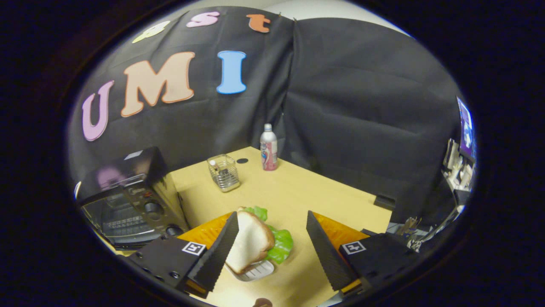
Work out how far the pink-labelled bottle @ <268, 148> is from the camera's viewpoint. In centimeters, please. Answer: I'd estimate 51.9cm.
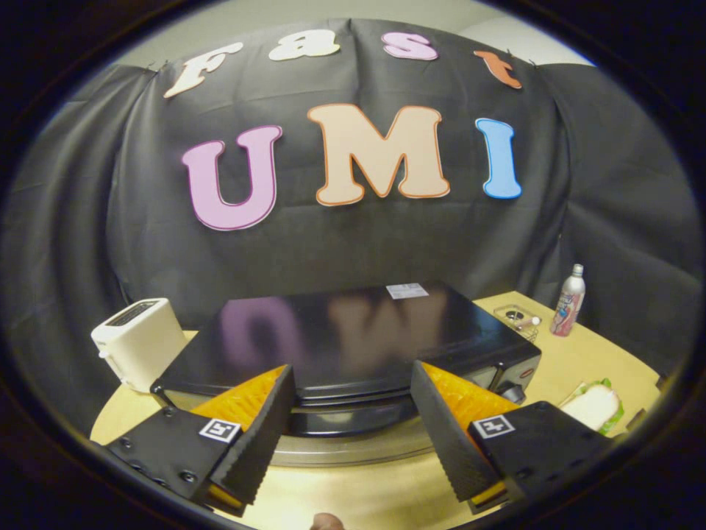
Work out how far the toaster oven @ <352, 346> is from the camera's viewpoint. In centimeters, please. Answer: I'd estimate 20.8cm.
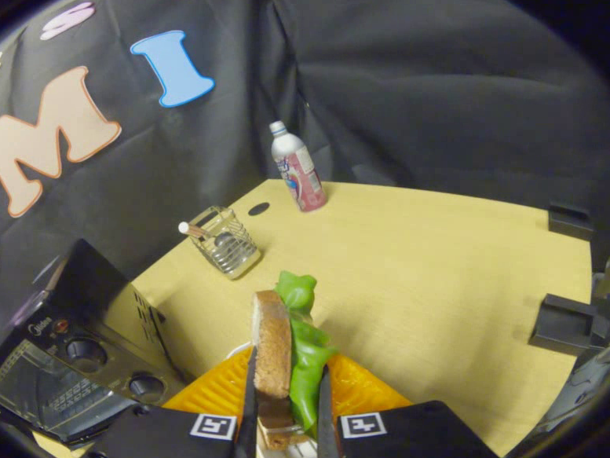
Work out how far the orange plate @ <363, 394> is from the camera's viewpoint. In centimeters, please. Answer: I'd estimate 8.2cm.
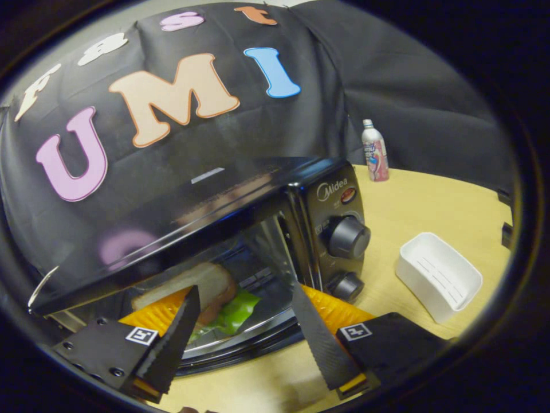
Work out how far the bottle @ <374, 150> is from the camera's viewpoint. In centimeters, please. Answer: I'd estimate 46.2cm.
